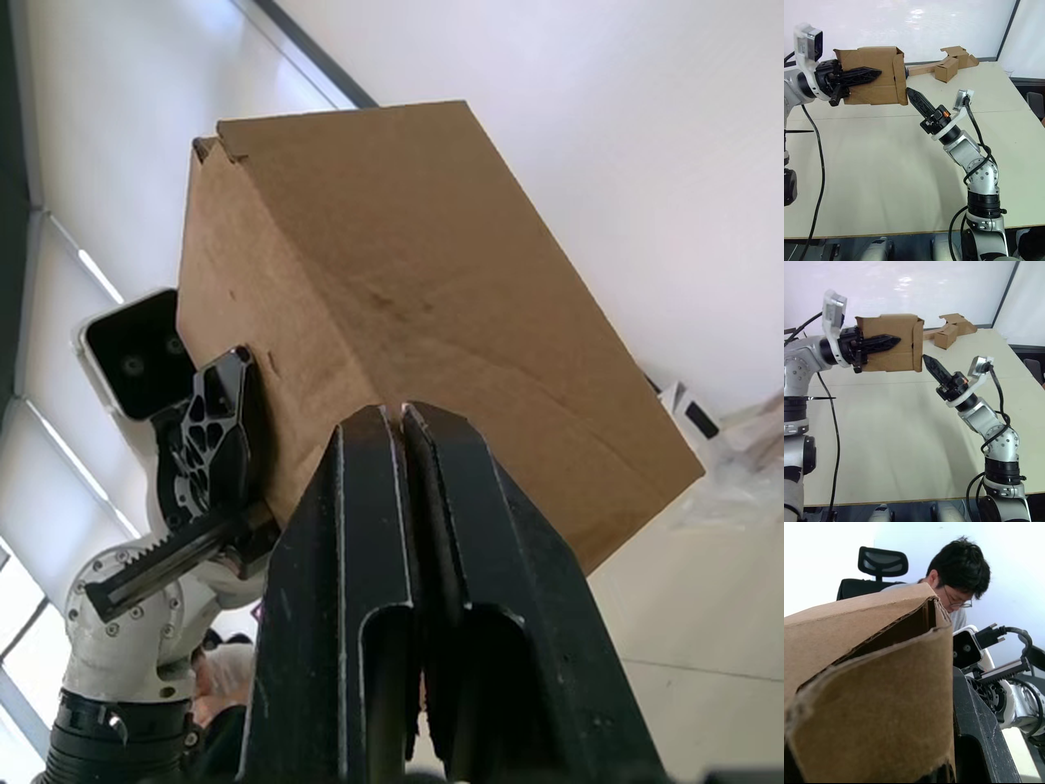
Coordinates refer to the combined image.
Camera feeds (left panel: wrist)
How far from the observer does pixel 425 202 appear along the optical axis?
0.134m

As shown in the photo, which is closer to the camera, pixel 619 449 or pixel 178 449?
pixel 619 449

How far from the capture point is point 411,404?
101mm

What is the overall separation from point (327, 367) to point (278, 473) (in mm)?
51

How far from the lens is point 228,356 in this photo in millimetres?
146

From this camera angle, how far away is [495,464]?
76 mm

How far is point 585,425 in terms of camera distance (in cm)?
12.7

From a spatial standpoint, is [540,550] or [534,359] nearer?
[540,550]

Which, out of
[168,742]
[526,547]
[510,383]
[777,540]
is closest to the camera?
[526,547]

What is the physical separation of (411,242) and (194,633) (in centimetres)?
21.8

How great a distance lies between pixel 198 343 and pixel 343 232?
7.4 centimetres

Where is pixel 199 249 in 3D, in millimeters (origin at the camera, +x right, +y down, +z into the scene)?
(-45, -34, 149)

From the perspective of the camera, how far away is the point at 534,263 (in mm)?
139

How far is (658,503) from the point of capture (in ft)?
0.419

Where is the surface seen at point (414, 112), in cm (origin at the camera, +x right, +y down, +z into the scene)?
(0.5, -6.4, 14.7)

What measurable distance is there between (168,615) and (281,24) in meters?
0.988

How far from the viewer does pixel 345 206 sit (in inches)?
4.97

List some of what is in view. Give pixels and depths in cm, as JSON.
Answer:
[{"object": "box", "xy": [387, 280], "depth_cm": 12.4}]
